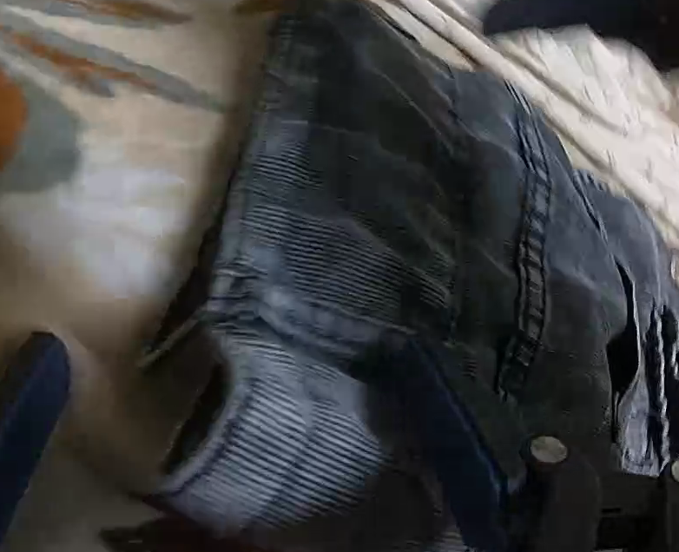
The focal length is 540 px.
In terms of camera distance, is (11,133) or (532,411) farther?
(532,411)

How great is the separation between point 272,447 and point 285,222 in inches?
2.16

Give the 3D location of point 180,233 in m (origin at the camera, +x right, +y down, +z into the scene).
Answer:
(-0.045, -0.012, 0.146)

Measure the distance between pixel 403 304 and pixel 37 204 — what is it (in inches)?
3.87

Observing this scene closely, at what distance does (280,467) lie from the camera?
0.10 metres

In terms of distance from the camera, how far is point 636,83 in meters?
0.41

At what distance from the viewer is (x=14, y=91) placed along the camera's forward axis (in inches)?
5.15

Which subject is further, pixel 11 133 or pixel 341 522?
pixel 11 133

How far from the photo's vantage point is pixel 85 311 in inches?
4.75

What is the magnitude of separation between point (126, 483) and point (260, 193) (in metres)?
0.08

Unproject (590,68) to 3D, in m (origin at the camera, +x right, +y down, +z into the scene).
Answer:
(0.208, -0.153, 0.370)

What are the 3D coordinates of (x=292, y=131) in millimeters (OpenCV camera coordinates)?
(-13, -40, 143)

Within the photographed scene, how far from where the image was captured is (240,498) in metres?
0.10

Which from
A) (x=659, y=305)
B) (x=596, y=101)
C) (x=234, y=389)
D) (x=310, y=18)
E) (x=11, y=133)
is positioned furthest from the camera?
(x=596, y=101)

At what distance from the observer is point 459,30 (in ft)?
0.98

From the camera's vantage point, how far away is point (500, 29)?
167 millimetres

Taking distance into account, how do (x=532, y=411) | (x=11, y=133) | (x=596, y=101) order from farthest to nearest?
(x=596, y=101), (x=532, y=411), (x=11, y=133)

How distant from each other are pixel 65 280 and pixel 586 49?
0.41 m

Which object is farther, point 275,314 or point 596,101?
point 596,101

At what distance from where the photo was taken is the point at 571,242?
7.18 inches

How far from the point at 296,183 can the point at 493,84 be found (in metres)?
0.12

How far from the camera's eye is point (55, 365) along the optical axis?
0.09 metres
